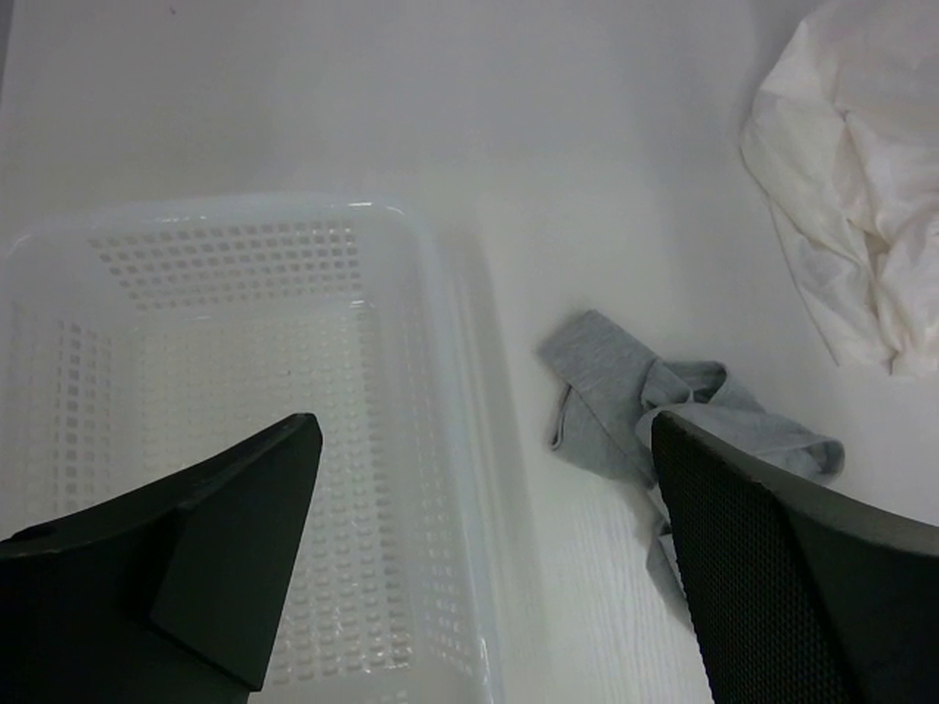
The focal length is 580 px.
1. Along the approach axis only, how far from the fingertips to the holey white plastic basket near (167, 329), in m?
0.203 meters
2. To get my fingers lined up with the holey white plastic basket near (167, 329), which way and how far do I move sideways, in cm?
left: 23.3 centimeters
